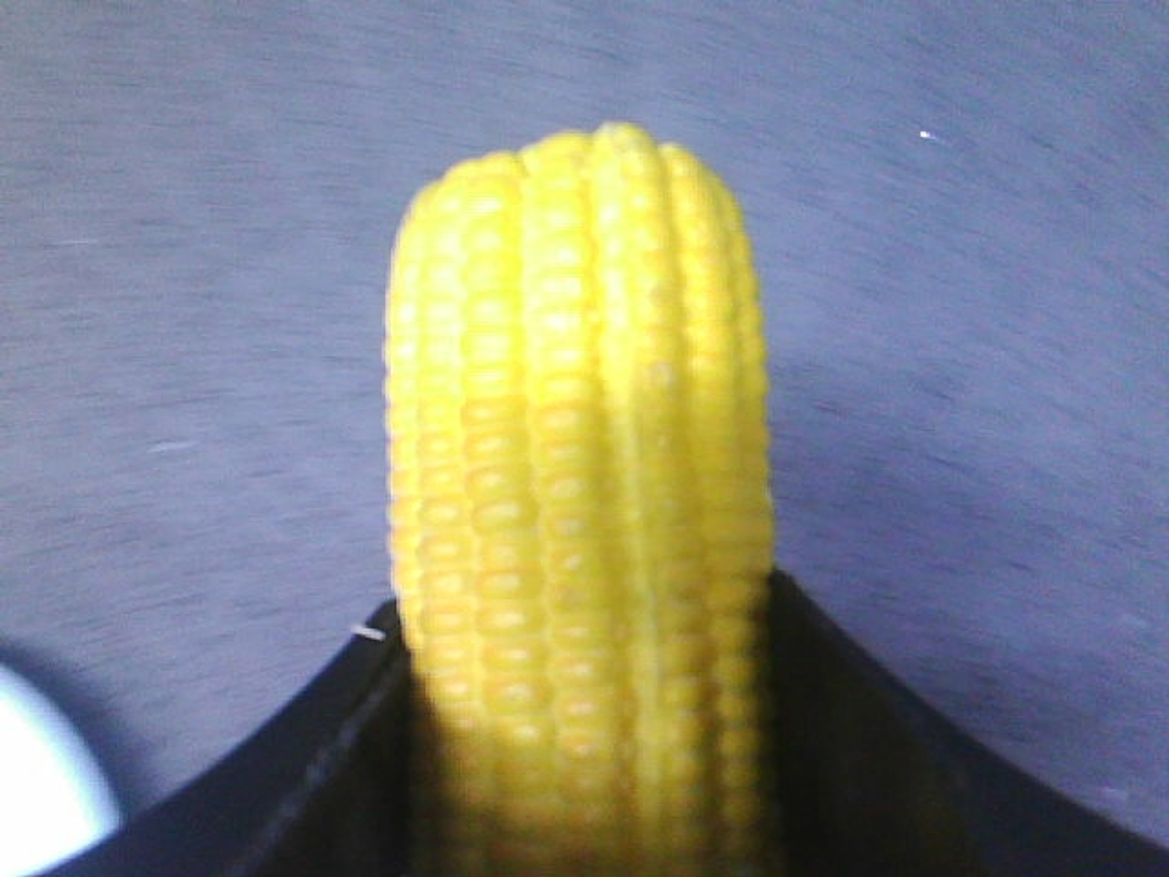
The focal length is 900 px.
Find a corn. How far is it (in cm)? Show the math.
Position in the image: (578, 382)
Endpoints: (390, 506), (768, 497)
Span in the image = sqrt((768 - 390)**2 + (506 - 497)**2) = 378 px
Actual span ~ 4.4 cm
Depth = focal length * actual span / span in the image = 900 * 4.4 / 378 = 10.5 cm
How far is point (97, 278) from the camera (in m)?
0.339
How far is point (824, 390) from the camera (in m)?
0.314
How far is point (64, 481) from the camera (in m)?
0.309
